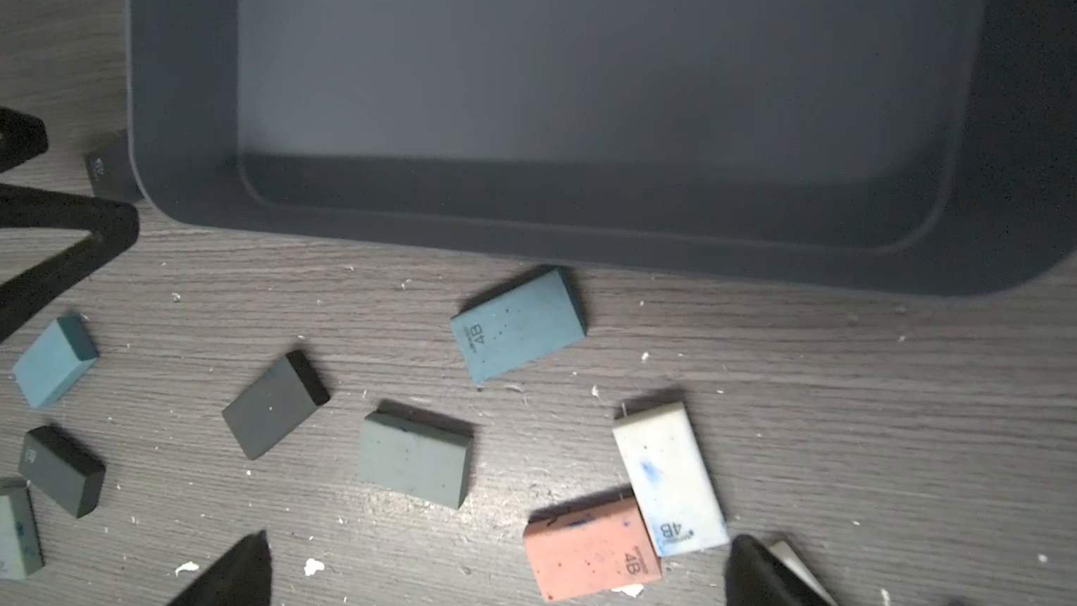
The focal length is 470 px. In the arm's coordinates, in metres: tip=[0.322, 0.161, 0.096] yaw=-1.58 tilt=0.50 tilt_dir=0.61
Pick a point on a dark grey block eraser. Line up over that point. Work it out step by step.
Dark grey block eraser: at (287, 394)
Going straight down, the gripper lands at: (579, 419)
Error right in the picture ≈ -0.122 m
Error up in the picture ≈ 0.001 m
Picture right, in the arm's axes = (cos(yaw), sin(yaw)) = (cos(-1.58), sin(-1.58)) = (-0.009, -1.000)
Picture up, in the arm's axes = (-sin(yaw), cos(yaw)) = (1.000, -0.009)
Move = error right × picture right + error up × picture up = -0.122 × (-0.009, -1.000) + 0.001 × (1.000, -0.009) = (0.002, 0.122) m
Target = tip + move = (0.322, 0.161) + (0.002, 0.122) = (0.324, 0.283) m
Distance to move = √(0.002² + 0.122²) = 0.122 m
Lined up before moving (within 0.02 m)? 0.122 ≥ 0.02, so no
